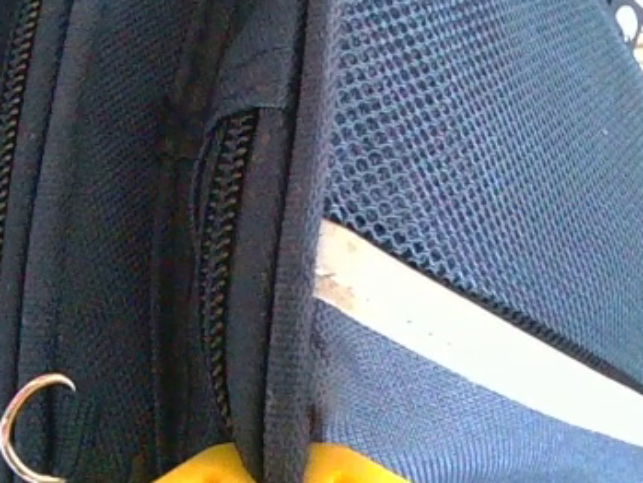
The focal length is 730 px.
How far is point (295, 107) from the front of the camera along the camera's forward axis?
9.1 centimetres

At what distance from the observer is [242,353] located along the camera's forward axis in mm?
87

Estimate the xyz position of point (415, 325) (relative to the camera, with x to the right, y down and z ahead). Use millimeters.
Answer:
(14, 13, 111)

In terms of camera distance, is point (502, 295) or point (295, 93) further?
point (502, 295)

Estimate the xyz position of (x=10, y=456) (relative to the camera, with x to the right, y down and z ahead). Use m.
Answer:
(-0.048, 0.033, 0.110)

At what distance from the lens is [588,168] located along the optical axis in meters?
0.16

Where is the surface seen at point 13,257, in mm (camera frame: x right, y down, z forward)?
(-47, 2, 109)

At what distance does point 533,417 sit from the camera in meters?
0.14

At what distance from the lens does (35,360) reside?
10.8cm

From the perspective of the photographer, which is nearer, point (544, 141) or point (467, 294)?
point (467, 294)

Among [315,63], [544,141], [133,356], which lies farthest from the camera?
[544,141]

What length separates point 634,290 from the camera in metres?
0.18

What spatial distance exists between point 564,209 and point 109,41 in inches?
3.64

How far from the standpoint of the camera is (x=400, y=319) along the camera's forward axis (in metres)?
0.11

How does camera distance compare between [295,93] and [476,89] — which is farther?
[476,89]

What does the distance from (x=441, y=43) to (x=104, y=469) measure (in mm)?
84

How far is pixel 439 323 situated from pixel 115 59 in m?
0.07

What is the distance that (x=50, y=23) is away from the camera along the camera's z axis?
0.364ft

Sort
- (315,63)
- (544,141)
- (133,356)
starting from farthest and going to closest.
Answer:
(544,141)
(133,356)
(315,63)

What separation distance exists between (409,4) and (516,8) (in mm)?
33

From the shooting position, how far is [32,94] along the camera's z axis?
0.363 feet

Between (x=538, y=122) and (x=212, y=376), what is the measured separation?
0.08 metres

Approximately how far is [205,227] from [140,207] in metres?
0.03
